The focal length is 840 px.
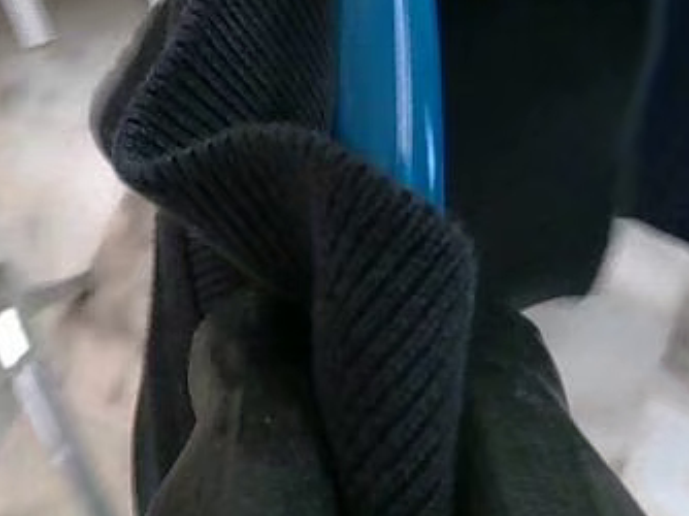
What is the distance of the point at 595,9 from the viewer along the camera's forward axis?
0.370ft

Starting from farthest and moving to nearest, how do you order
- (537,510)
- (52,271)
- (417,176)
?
(52,271) > (417,176) > (537,510)

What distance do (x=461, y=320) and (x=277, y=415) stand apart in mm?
15

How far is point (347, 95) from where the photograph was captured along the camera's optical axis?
8.4cm

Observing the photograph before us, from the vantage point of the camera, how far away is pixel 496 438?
0.201 feet

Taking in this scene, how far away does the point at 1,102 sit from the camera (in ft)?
3.619

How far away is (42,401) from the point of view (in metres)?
0.554

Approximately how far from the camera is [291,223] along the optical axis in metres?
0.074

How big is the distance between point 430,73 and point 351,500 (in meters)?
0.044

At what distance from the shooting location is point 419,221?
0.199 ft

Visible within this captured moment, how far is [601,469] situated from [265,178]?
35mm

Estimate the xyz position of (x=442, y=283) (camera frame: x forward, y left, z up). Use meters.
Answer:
(0.061, -0.007, -0.002)

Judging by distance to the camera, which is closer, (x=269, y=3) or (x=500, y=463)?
(x=500, y=463)

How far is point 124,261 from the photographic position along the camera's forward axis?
0.952m

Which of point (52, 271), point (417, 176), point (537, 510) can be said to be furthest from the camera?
point (52, 271)

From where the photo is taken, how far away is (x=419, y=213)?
6.1cm

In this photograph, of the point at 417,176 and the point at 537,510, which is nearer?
the point at 537,510

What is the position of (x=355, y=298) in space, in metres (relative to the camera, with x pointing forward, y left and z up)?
(0.061, -0.001, -0.003)

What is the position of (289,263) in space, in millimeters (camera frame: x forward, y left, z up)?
(76, 5, -1)

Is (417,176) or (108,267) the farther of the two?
(108,267)
